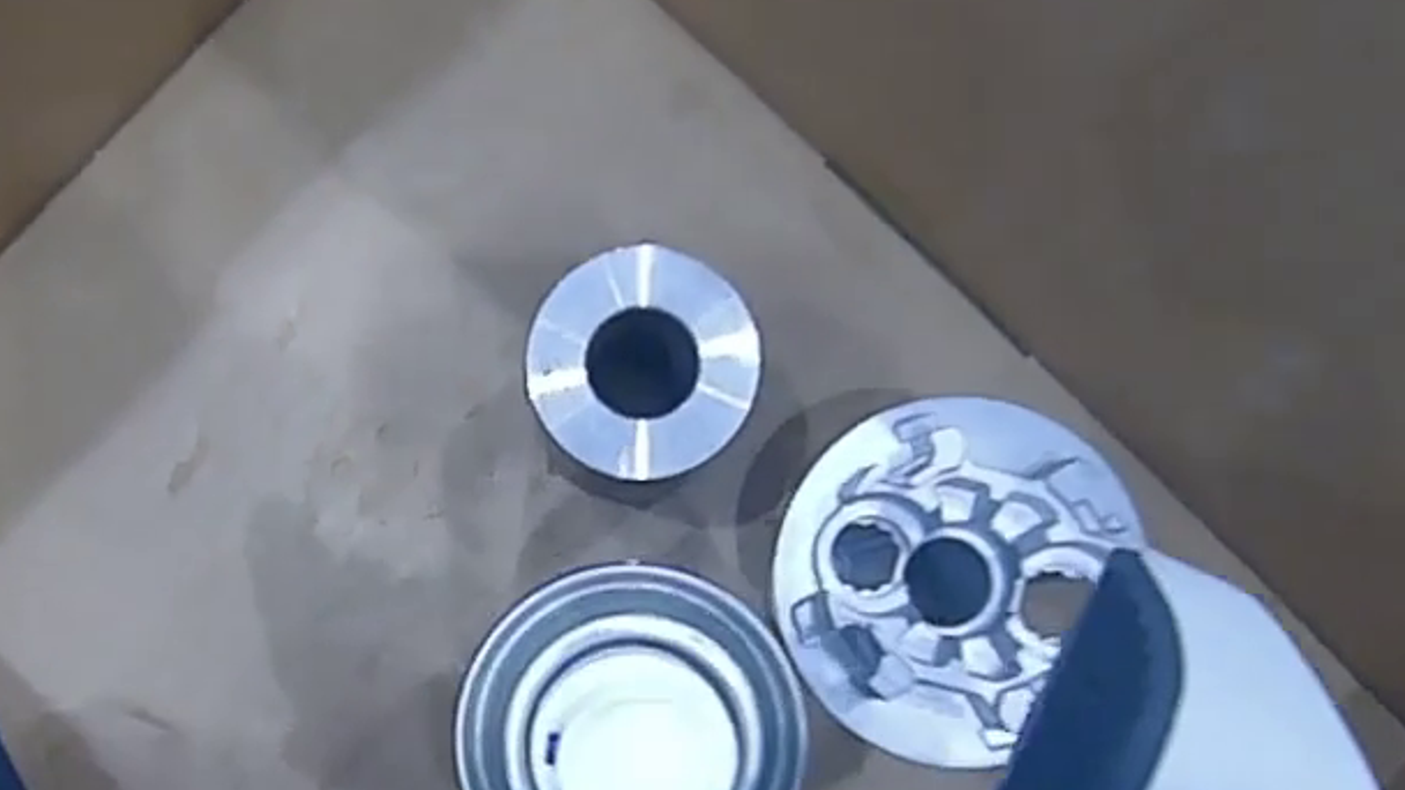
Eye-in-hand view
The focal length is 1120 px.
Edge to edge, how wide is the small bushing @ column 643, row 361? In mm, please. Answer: My estimate is 39 mm.
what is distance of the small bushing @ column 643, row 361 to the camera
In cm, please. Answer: It's roughly 19.3 cm from the lens.
